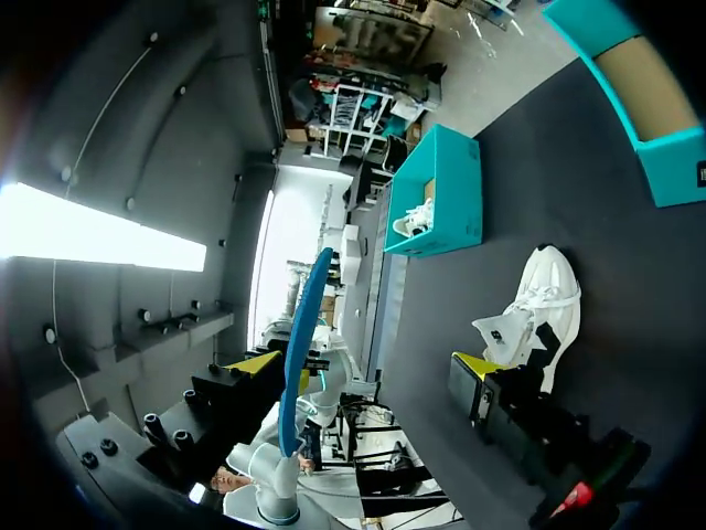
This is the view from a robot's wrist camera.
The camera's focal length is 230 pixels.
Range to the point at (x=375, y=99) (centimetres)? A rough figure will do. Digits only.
270
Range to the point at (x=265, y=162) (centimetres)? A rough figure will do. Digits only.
447
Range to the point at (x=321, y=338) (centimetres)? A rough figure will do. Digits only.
448
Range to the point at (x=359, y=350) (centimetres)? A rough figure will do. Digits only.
166
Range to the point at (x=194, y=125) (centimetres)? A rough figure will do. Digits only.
214
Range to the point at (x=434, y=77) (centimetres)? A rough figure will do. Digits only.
240
